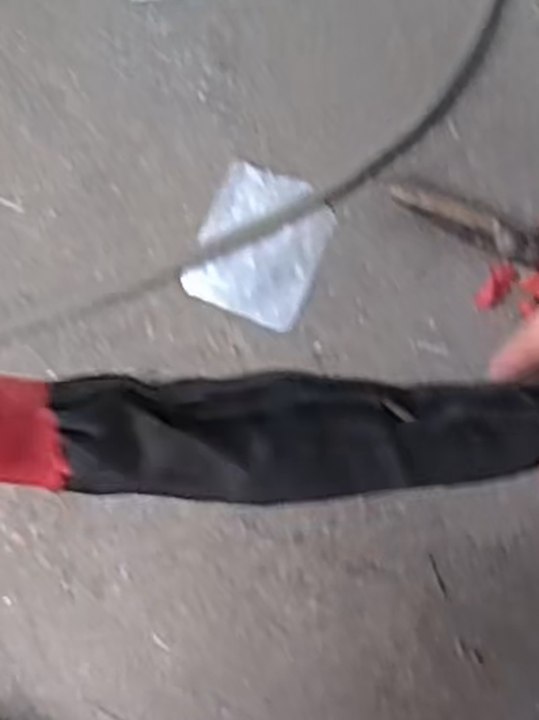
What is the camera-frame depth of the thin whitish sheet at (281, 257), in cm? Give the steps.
Edges: (288, 175), (232, 315)
Actual size across the view ≈ 8.8 cm
Apparent size = √((288 − 232)² + (315 − 175)²) = 151 px
Focal length ≈ 940 px
Depth = focal length × actual size ÷ apparent size = 940 × 8.8 ÷ 151 = 54.8 cm
